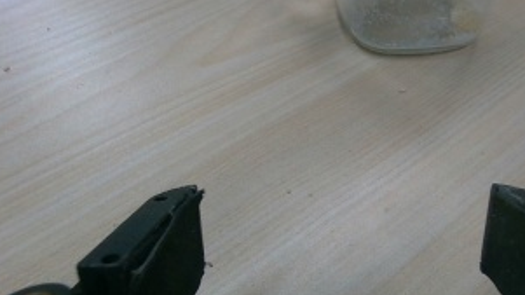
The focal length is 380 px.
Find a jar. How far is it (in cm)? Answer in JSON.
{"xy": [412, 9], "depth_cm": 21.5}
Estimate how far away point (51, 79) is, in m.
0.18
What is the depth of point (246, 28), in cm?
20.1
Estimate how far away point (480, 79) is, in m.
0.18
